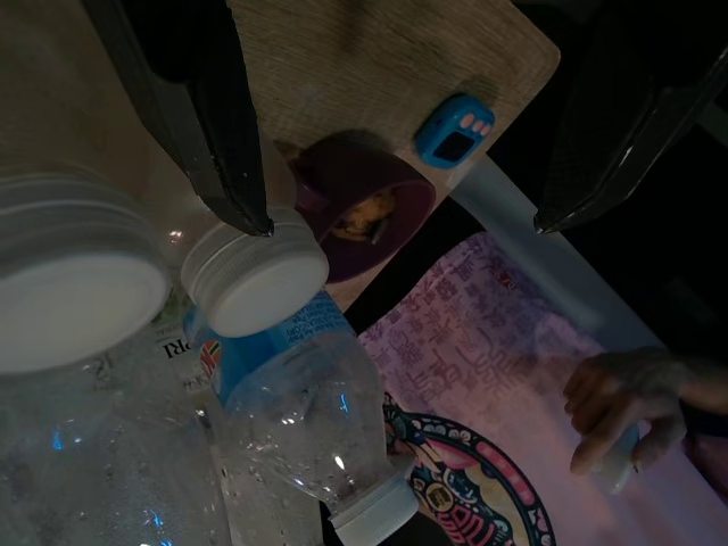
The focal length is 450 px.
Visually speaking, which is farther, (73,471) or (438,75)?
(438,75)

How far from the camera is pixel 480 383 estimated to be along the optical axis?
1.847 ft

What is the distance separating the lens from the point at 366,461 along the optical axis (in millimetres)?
153

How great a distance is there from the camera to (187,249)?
132 mm

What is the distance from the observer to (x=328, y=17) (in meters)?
0.228

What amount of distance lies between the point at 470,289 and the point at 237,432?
0.455 m

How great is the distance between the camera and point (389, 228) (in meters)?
0.332

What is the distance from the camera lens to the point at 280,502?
7.26 inches

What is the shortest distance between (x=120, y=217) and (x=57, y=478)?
0.277 ft

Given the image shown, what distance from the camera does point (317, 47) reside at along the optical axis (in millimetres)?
239

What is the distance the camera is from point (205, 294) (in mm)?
124

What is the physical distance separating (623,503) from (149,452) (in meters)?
0.558

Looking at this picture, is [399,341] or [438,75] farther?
[399,341]

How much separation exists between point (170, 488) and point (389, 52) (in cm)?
25.4

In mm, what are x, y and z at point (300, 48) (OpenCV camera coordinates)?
(-33, -121, 234)

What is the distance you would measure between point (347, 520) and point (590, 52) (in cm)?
14.6

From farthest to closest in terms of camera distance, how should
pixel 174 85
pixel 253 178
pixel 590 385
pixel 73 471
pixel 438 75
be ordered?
pixel 590 385 > pixel 438 75 > pixel 73 471 > pixel 253 178 > pixel 174 85

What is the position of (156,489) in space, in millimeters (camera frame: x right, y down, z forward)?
(-63, 63, 134)

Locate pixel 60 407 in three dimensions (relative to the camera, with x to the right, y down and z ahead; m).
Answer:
(-0.090, 0.038, 0.132)

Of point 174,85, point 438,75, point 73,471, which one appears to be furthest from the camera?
point 438,75

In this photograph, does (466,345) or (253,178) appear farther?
(466,345)

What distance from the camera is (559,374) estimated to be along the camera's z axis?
546mm

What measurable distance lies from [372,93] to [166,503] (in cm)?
25.5
